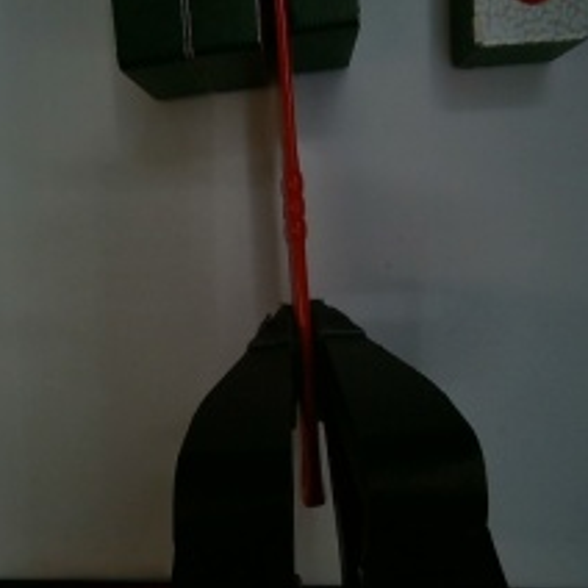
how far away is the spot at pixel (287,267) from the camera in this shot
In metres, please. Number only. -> 0.163
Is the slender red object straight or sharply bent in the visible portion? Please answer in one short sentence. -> The slender red object is essentially straight.
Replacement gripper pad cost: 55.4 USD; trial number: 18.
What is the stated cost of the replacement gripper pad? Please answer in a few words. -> 55.4 USD
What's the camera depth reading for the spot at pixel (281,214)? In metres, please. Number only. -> 0.161
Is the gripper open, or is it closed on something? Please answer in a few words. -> Closed on a thin red object
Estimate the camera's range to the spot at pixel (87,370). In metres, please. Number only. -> 0.168
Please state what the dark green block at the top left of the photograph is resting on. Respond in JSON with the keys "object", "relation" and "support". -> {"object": "dark green block", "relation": "on", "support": "pale surface"}
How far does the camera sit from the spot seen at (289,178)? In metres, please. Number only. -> 0.121
